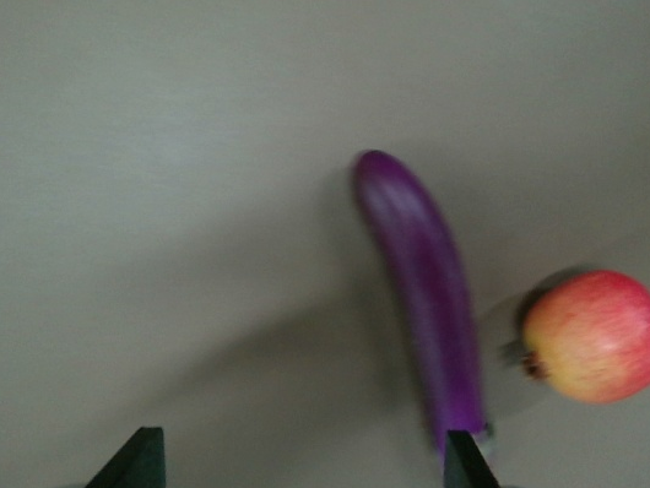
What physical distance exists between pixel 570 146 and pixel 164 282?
26.5cm

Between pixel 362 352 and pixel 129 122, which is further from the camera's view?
pixel 362 352

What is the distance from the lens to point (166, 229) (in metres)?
0.267

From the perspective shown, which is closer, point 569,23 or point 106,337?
point 106,337

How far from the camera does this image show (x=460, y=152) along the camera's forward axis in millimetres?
291

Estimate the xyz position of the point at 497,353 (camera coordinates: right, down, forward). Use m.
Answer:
(0.116, 0.074, 0.314)

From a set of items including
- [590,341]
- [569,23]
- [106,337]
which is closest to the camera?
[590,341]

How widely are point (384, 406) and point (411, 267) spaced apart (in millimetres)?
105

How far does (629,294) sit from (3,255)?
33.9 cm

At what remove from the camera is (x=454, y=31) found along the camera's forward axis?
281 millimetres

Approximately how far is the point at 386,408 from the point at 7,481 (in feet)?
0.742

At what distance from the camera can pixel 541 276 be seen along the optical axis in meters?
0.312

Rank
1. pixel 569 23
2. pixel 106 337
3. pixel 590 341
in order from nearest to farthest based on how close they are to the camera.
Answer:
pixel 590 341 < pixel 106 337 < pixel 569 23

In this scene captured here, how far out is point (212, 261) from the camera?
0.274 meters

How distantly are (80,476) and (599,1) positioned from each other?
1.398 feet

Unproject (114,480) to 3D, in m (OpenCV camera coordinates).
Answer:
(-0.052, 0.059, 0.117)

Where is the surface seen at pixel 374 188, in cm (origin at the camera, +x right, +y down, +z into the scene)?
(2.6, -2.9, 25.1)

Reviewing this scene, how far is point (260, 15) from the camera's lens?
10.29 inches

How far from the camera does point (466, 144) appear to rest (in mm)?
291

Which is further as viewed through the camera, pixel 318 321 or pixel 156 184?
pixel 318 321

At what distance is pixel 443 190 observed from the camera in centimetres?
29.2

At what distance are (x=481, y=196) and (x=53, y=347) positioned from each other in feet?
0.874

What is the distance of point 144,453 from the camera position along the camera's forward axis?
5.27 inches
